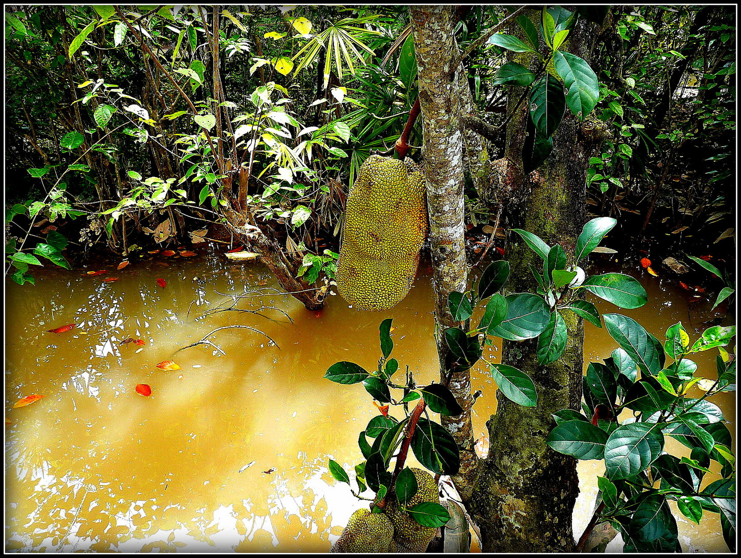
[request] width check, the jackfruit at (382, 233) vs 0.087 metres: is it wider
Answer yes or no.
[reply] Yes
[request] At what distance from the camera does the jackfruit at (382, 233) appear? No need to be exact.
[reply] 1.3 metres
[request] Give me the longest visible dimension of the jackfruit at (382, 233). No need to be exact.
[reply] 0.4 metres
